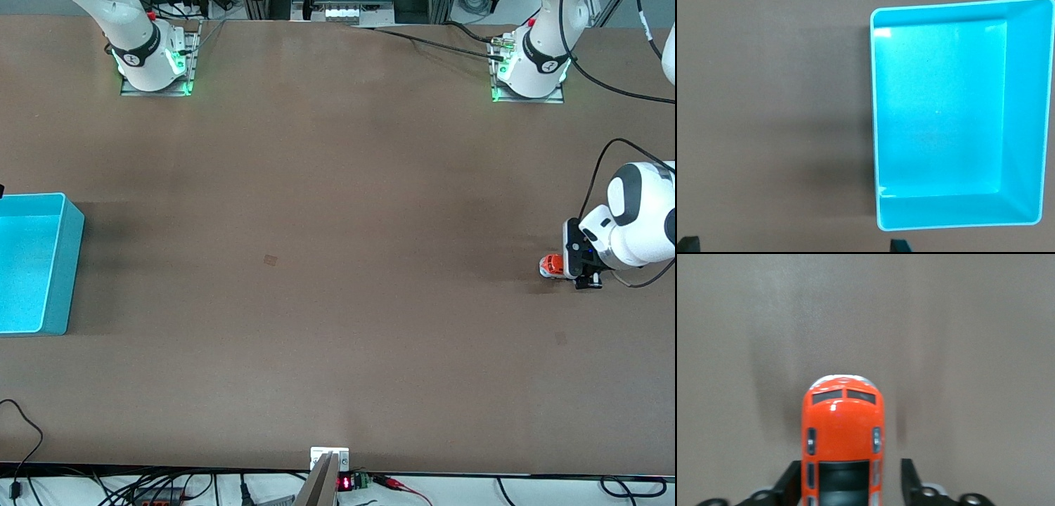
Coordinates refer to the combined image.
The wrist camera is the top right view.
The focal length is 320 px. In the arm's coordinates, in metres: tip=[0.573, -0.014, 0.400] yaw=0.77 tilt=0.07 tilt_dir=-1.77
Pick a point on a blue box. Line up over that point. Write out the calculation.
Blue box: at (943, 120)
Where the gripper would land: (823, 128)
Offset right in the picture ≈ 0.204 m
Offset up in the picture ≈ 0.012 m
Picture right, in the arm's axes = (cos(yaw), sin(yaw)) = (cos(0.77), sin(0.77)) = (0.718, 0.696)
Picture up, in the arm's axes = (-sin(yaw), cos(yaw)) = (-0.696, 0.718)
Move = offset right · picture right + offset up · picture up = 0.204 · (0.718, 0.696) + 0.012 · (-0.696, 0.718) = (0.138, 0.151) m
Goal = tip + move = (0.573, -0.014) + (0.138, 0.151) = (0.711, 0.137) m
Distance to move = √(0.138² + 0.151²) = 0.205 m
Lined up before the move (within 0.02 m)? 0.205 ≥ 0.02, so no
